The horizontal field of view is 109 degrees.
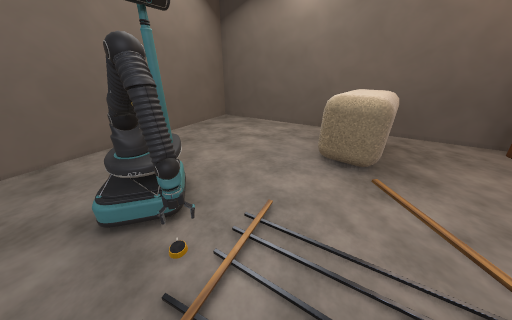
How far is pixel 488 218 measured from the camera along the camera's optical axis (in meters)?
1.033

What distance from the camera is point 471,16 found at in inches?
68.48

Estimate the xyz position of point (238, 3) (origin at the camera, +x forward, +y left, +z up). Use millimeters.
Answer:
(2639, 253, 2264)

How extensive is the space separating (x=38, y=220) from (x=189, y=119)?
1.990 m

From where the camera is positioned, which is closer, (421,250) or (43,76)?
(421,250)

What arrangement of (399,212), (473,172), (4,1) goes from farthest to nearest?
1. (473,172)
2. (4,1)
3. (399,212)

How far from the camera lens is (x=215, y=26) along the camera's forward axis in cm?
278.9

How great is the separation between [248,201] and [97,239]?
2.505ft

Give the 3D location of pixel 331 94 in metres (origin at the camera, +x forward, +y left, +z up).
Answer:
(2.531, -1.047, 0.908)

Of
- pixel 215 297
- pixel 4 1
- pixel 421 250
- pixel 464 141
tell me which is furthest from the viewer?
pixel 464 141

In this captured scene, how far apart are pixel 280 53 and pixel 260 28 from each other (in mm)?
460

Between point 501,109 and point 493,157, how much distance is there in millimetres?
521

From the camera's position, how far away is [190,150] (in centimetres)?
185.6

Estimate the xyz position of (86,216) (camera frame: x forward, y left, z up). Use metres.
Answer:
(0.998, 0.927, -0.309)

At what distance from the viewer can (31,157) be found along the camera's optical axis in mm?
1410

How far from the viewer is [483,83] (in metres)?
1.862

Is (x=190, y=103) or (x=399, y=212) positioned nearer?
(x=399, y=212)

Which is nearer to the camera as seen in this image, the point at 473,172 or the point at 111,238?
the point at 111,238

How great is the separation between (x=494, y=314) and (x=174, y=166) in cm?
116.4

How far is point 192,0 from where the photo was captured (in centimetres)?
235.0

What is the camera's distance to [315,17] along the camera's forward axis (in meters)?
2.290

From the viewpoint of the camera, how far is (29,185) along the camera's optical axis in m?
1.255

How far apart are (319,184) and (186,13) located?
8.635 ft
